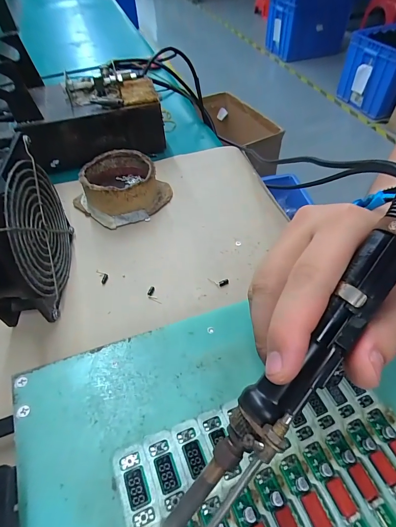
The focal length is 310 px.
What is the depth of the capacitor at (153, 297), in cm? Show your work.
Endpoints: (152, 286), (160, 304)
Real size ≈ 1.8 cm
Size in the image = √((160 − 152)² + (304 − 286)²) = 20 px
Distance from the camera = focal length × real size / size in the image = 310 × 1.8 / 20 = 27.9 cm
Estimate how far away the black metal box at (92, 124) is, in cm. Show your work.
Endpoints: (18, 129), (160, 105)
Real size ≈ 20.0 cm
Size in the image = √((160 − 18)² + (129 − 105)²) = 144 px
Distance from the camera = focal length × real size / size in the image = 310 × 20.0 / 144 = 43.1 cm
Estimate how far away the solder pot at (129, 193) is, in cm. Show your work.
Endpoints: (74, 198), (171, 198)
Real size ≈ 11.4 cm
Size in the image = 171 − 74 = 97 px
Distance from the camera = focal length × real size / size in the image = 310 × 11.4 / 97 = 36.4 cm
